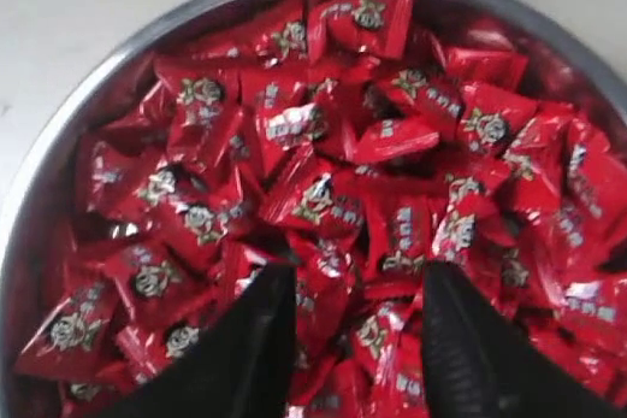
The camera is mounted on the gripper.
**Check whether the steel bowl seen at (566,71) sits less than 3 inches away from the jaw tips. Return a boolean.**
False

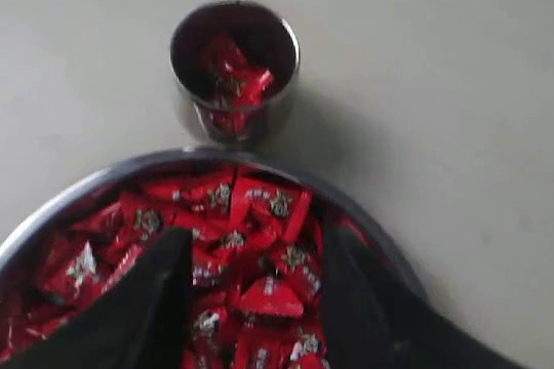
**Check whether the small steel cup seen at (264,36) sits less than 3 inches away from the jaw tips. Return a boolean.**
False

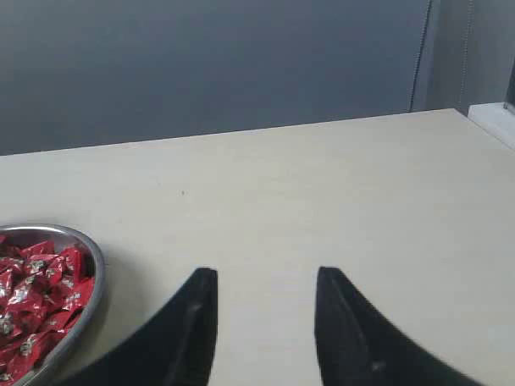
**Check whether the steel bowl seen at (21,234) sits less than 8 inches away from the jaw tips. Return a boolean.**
False

